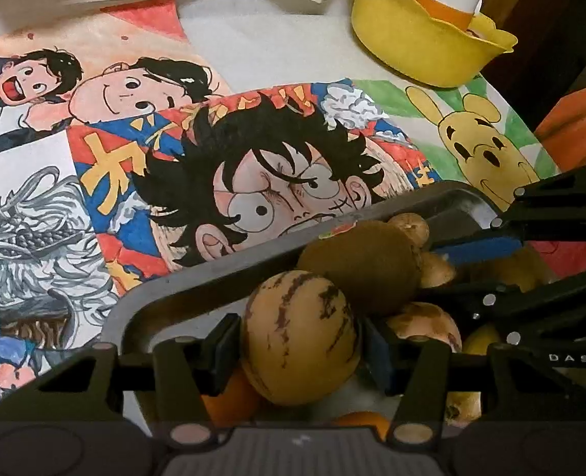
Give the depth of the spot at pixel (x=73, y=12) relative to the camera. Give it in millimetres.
259
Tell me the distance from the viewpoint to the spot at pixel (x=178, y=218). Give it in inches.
8.4
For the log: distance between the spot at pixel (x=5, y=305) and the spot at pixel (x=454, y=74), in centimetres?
45.2
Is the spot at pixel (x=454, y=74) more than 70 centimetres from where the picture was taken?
no
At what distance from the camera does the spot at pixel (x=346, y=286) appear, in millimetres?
170
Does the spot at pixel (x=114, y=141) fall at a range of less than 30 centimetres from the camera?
yes
